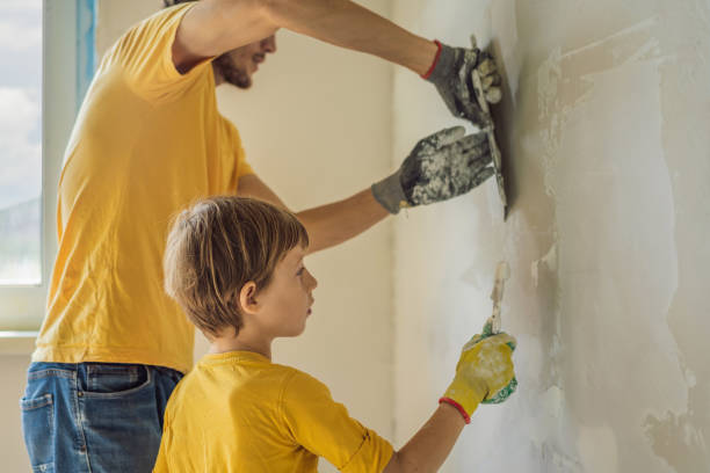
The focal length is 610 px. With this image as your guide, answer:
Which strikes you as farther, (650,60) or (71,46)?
(71,46)

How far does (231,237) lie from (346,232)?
0.61m

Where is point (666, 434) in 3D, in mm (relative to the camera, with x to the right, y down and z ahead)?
(360, 229, 705)

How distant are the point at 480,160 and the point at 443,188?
0.33ft

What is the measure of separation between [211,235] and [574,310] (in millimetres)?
557

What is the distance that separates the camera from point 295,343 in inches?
82.6

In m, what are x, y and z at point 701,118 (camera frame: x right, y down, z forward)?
(0.36, -0.12, 0.64)

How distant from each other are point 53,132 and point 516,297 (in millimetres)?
1765

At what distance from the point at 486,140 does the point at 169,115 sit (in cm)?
64

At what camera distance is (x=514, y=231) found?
1131mm

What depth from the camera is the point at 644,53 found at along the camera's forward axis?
73cm

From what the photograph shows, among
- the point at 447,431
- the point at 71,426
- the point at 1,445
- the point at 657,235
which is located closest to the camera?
the point at 657,235

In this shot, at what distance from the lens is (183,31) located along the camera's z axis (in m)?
1.13

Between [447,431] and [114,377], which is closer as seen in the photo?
[447,431]

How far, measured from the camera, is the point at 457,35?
1448 mm

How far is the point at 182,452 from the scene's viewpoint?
3.21 ft

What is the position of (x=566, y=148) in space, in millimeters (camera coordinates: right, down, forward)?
(322, -133, 926)

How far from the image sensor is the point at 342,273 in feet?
6.97

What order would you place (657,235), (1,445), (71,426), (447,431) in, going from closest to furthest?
(657,235) → (447,431) → (71,426) → (1,445)

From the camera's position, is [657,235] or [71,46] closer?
[657,235]

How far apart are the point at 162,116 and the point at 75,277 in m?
0.36

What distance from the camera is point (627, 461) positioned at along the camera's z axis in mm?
781

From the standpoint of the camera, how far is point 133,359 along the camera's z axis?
3.71 feet
